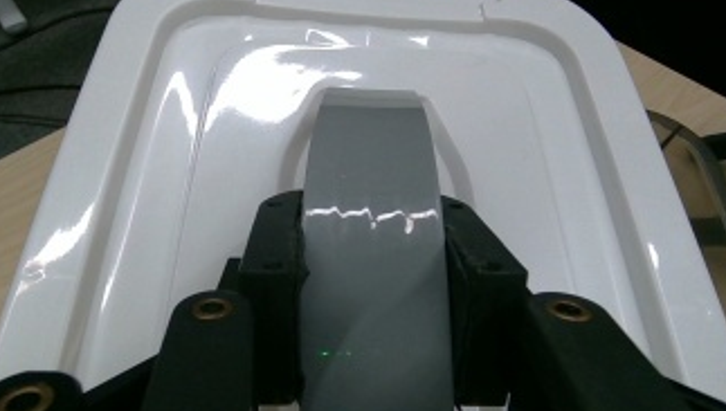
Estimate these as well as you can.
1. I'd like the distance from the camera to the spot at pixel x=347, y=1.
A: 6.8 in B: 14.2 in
A
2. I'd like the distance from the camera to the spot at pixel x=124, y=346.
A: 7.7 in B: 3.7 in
B
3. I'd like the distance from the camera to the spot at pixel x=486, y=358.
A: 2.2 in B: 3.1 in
B
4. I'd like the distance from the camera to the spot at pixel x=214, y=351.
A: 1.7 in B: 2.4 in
B
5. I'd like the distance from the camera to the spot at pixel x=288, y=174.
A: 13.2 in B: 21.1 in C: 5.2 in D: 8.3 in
C
